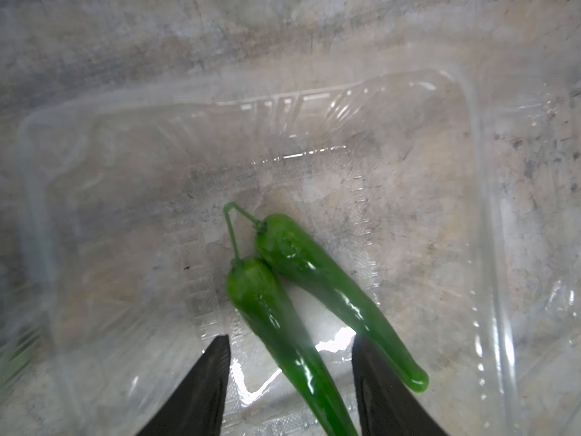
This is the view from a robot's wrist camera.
Input: What tool-frame translation puts the tip on the open container at [475, 189], in centimeters? Digits only. Count right and down and forward as positive.
Output: (+10.7, -3.5, +7.1)
